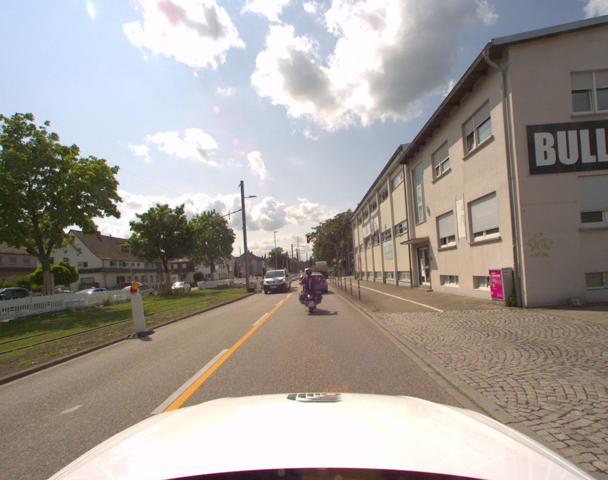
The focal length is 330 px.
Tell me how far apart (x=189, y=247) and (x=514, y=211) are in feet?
106

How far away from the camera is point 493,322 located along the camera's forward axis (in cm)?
750

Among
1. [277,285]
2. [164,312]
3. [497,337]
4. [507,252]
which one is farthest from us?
[277,285]

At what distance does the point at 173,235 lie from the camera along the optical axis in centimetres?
3424

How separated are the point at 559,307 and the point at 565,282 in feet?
3.00

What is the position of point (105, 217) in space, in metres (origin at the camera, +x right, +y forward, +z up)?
(-13.72, 23.31, 1.49)

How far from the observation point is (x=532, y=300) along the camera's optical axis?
29.8 ft

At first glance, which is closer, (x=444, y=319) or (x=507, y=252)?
(x=444, y=319)

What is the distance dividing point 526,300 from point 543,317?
6.10 feet

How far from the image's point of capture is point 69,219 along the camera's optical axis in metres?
19.8

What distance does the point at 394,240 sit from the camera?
23579 millimetres

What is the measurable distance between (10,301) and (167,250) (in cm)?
1821

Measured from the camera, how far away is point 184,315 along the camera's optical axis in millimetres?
13636

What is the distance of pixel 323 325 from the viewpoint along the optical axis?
895cm

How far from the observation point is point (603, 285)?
9.25m

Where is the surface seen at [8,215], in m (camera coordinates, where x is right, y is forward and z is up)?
(-15.04, 17.21, 1.17)

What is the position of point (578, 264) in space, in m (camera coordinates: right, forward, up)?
(7.76, 9.17, -0.69)

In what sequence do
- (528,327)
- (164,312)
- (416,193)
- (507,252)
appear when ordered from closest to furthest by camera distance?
(528,327)
(507,252)
(164,312)
(416,193)

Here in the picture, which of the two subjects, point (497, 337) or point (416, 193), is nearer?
point (497, 337)

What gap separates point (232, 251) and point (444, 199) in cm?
4463

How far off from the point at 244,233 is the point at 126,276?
39542 millimetres

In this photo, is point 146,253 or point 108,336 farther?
point 146,253

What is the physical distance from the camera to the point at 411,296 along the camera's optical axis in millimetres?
14803
